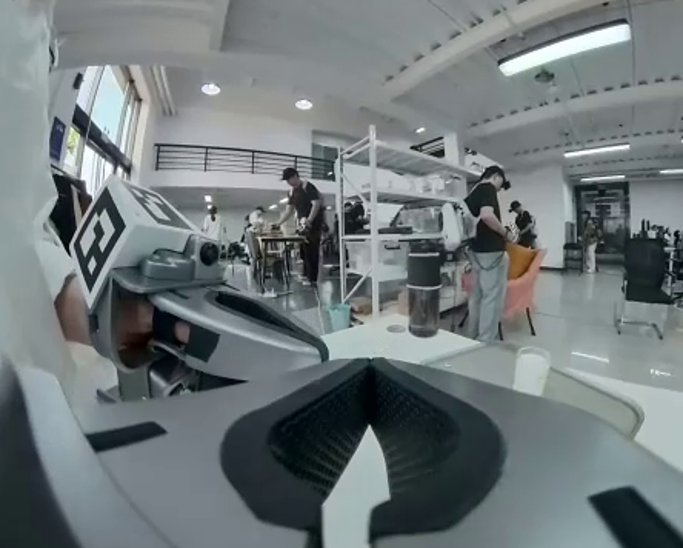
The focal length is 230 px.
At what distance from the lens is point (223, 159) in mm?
6709

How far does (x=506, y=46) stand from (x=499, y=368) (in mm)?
2927

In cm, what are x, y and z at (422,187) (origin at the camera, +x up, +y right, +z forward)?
(107.7, 99.5, 263.4)

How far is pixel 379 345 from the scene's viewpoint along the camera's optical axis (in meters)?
0.585

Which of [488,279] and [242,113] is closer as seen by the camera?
[488,279]

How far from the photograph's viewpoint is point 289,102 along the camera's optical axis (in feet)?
20.442

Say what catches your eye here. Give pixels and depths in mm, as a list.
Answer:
- upper-level railing [229,159]: 6796 mm

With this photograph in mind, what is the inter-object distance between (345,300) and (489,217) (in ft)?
5.380

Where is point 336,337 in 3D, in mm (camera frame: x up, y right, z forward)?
(-179, -17, 649)

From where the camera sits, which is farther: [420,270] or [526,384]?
[420,270]

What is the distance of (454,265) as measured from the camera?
3146mm

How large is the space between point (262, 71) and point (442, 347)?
281.9cm

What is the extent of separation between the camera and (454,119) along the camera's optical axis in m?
3.034

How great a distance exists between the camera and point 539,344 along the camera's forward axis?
1.727m

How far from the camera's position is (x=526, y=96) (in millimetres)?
2023

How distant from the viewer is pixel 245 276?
14.491 ft

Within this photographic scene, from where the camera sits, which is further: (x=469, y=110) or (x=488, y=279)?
(x=469, y=110)

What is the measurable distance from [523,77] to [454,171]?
1543 mm
